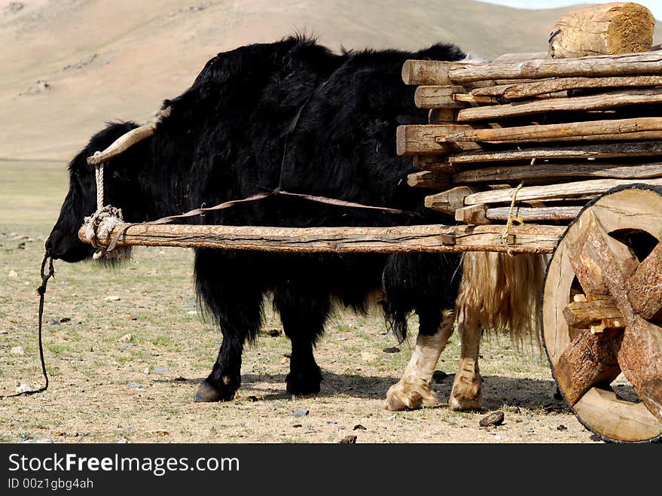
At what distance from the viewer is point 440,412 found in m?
11.0

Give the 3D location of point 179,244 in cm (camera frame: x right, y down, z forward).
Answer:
(-83, -2, 1062)

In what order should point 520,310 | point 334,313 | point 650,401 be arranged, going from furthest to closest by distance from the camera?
point 334,313 > point 520,310 > point 650,401

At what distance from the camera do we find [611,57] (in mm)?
7894

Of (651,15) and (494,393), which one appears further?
(494,393)

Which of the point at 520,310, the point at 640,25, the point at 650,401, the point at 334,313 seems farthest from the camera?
the point at 334,313

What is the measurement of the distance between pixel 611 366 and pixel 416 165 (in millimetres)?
1773

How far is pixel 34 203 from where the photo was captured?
5522 cm

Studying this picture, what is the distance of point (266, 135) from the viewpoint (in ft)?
38.8

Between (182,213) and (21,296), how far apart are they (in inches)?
298

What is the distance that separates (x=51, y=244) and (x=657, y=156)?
20.5 feet

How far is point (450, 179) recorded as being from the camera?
956cm

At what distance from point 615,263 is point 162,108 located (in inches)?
225

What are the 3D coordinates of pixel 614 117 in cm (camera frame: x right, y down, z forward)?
(124, -57, 852)

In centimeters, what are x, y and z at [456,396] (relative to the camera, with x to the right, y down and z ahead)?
(72, 84, 1106)

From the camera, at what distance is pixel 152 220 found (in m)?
13.1

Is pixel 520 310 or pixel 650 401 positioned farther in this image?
pixel 520 310

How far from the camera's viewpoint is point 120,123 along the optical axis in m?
13.5

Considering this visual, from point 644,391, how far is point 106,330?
973 centimetres

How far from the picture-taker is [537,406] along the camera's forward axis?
37.1 feet

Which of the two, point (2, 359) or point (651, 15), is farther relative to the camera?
point (2, 359)

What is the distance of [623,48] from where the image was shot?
28.7 feet

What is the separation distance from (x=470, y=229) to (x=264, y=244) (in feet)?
5.07
